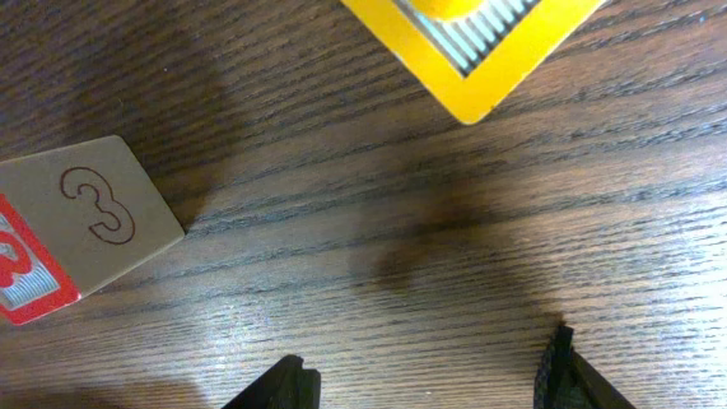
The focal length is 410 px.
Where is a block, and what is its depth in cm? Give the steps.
Location: (89, 222)
Edges: (41, 153), (99, 287)
Size in pixels = sqrt((99 - 41)**2 + (287 - 153)**2) = 146 px
Real size ~ 3.0 cm
Distance from the camera = focal length * real size / size in pixels = 410 * 3.0 / 146 = 8.4 cm
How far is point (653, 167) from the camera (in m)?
0.074
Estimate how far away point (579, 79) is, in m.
0.072
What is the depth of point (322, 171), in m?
0.092
